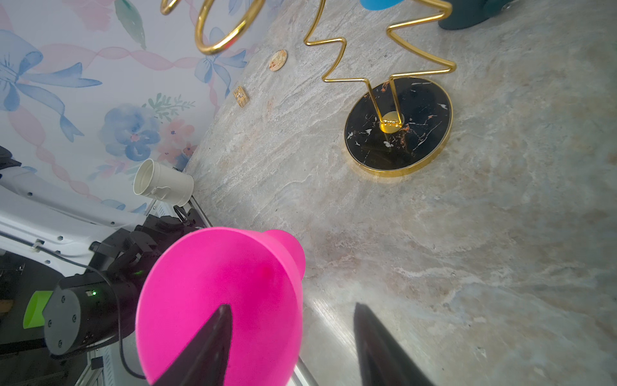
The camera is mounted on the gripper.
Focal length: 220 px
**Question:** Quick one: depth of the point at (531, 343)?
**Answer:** 21.8 cm

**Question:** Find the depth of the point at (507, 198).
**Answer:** 25.8 cm

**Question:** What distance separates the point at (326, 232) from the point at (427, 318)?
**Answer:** 17.0 cm

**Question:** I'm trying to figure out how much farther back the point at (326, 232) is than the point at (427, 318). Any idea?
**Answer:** 10.2 cm

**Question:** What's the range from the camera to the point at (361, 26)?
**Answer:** 45.1 cm

